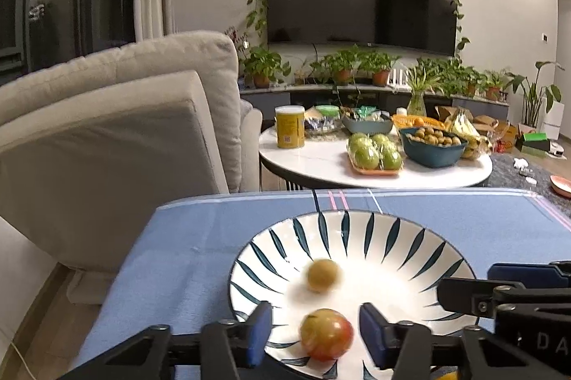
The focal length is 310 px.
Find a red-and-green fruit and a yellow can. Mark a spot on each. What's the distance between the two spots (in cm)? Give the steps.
Red-and-green fruit: at (326, 334), depth ~ 17.7 cm
Yellow can: at (289, 126), depth ~ 87.0 cm
Gap across the image ~ 38.8 cm
Depth gap = 87.0 - 17.7 = 69.3 cm
Straight-line distance = sqrt(gap across the image**2 + depth gap**2) = sqrt(38.8**2 + 69.3**2) = 79.4 cm
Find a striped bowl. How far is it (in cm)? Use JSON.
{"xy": [417, 237], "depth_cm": 26.9}
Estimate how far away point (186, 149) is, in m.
0.414
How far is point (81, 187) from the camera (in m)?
0.428
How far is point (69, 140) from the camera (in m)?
0.339
